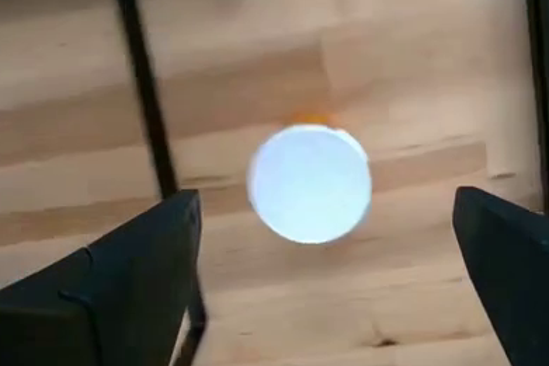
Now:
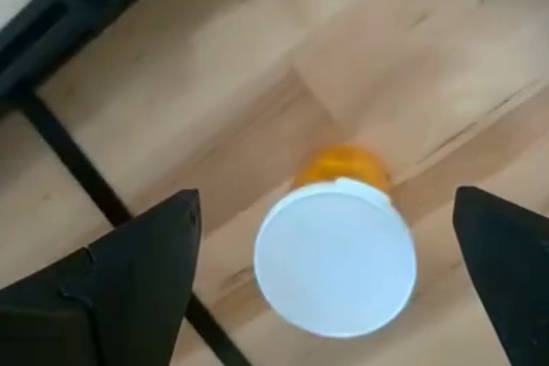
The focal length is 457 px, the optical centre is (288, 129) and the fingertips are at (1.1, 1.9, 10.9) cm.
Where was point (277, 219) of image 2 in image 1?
[278, 142]
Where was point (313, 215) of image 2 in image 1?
[310, 148]
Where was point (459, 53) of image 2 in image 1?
[437, 90]
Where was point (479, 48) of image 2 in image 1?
[452, 93]
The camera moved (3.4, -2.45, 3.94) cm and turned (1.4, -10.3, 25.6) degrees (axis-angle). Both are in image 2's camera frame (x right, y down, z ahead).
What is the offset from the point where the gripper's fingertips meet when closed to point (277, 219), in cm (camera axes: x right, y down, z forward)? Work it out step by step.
Match in image 1: (278, 142)
Lens distortion: small
Without the rotation = (278, 142) rotated by (-1.4, 10.3, -25.6) degrees = (367, 138)
Parallax in x = 367 − 277 = 90 px
Pixels from centre = 367 − 288 = 79 px
Depth = (focal length × move right − pixels from centre × move ahead) ÷ parallax = (457 × 3.4 − 79 × 3.94) ÷ 90 = (1553.8 − 311.26) ÷ 90 = 1242.54 ÷ 90 = 13.8 cm
Right of the camera = (x − centre x) × depth ÷ focal length = (277 − 288) × 13.8 ÷ 457 = -0.3 cm
Down from the camera = (y − centre y) × depth ÷ focal length = (219 − 129) × 13.8 ÷ 457 = 2.7 cm
Offset = (right, down, depth) − fingertips = (-0.3, 2.7, 13.8) − (1.1, 1.9, 10.9) = (-1.4, 0.8, 2.9) cm
Between the fingers? no
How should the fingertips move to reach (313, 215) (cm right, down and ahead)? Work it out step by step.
Match in image 1: (310, 148)
Lens distortion: small
Without the rotation = (310, 148) rotated by (-1.4, 10.3, -25.6) degrees = (400, 129)
Parallax in x = 400 − 313 = 87 px
Pixels from centre = 400 − 288 = 112 px
Depth = (focal length × move right − pixels from centre × move ahead) ÷ parallax = (457 × 3.4 − 112 × 3.94) ÷ 87 = (1553.8 − 441.28) ÷ 87 = 1112.52 ÷ 87 = 12.8 cm
Right of the camera = (x − centre x) × depth ÷ focal length = (313 − 288) × 12.8 ÷ 457 = 0.7 cm
Down from the camera = (y − centre y) × depth ÷ focal length = (215 − 129) × 12.8 ÷ 457 = 2.4 cm
Offset = (right, down, depth) − fingertips = (0.7, 2.4, 12.8) − (1.1, 1.9, 10.9) = (-0.4, 0.5, 1.9) cm
Between the fingers? no
